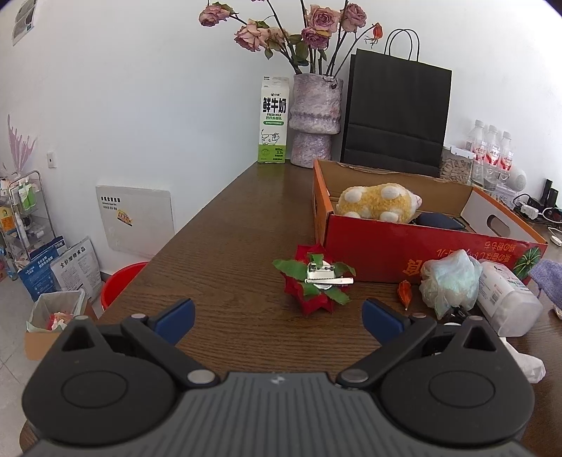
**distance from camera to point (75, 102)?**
About 766 millimetres.

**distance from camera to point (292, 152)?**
About 658 millimetres.

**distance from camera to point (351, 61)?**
About 528 millimetres.

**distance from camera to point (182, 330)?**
About 116 millimetres.

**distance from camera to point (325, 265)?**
About 219 millimetres.

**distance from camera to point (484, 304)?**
About 188 millimetres.

